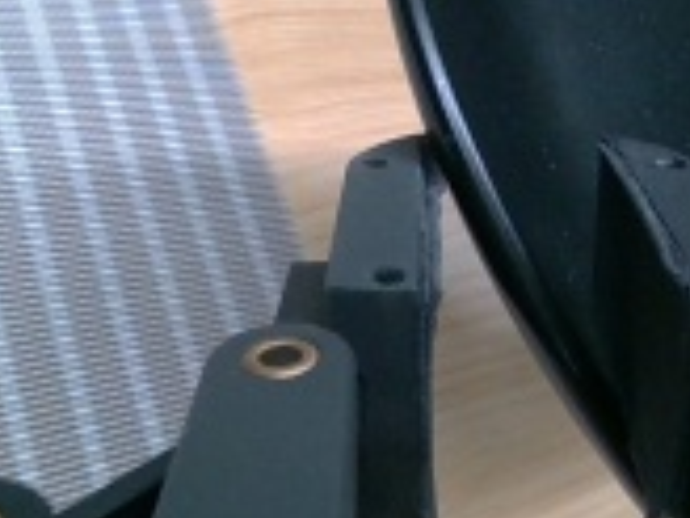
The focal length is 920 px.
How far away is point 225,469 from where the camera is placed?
63 millimetres

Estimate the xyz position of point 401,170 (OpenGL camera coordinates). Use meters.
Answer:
(0.006, 0.010, -0.101)

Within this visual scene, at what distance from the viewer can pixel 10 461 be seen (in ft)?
0.614

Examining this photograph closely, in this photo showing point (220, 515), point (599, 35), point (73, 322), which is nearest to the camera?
point (220, 515)

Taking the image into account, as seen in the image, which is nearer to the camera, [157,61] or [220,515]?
[220,515]

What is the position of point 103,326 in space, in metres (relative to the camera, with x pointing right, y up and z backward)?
(-0.052, -0.014, -0.208)

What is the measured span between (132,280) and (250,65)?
0.261 ft

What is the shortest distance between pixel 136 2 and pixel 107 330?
97mm

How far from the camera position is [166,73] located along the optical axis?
0.810 ft

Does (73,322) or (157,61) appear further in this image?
(157,61)

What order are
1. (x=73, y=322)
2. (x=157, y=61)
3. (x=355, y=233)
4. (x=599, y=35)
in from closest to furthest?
(x=355, y=233), (x=599, y=35), (x=73, y=322), (x=157, y=61)

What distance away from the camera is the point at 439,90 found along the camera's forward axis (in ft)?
0.368

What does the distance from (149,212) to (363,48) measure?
10.0 centimetres

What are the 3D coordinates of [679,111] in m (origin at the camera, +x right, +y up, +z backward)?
(0.070, 0.031, -0.184)

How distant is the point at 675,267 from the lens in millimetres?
80

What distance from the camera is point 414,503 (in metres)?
0.083

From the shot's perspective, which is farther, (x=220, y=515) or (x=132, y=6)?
(x=132, y=6)

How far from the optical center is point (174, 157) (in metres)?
0.236

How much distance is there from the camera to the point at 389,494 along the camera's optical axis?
8.3 cm

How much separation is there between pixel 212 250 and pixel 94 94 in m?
0.050

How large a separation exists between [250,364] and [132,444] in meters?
0.135

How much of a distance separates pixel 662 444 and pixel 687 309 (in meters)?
0.015

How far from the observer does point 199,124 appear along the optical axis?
9.62 inches
